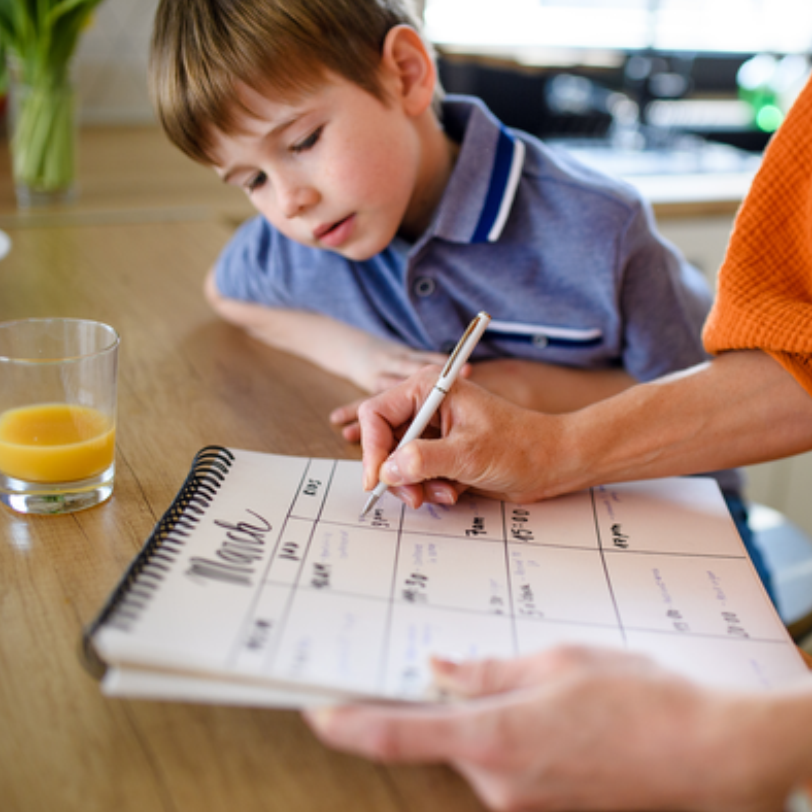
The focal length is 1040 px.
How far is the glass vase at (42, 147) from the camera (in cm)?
152.1
